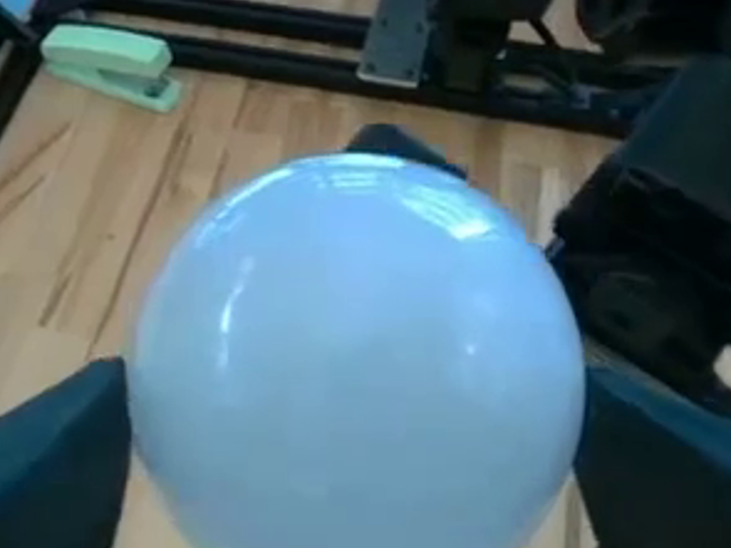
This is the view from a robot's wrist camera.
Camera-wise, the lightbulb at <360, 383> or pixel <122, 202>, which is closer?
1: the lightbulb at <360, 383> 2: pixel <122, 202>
1
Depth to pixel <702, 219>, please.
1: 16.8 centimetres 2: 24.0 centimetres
2
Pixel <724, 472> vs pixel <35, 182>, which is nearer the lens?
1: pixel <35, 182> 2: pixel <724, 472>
2
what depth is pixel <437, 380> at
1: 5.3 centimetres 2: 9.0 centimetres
2
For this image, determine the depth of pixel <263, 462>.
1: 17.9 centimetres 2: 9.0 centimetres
2
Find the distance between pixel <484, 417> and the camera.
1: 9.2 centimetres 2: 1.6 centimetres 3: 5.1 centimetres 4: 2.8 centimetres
1
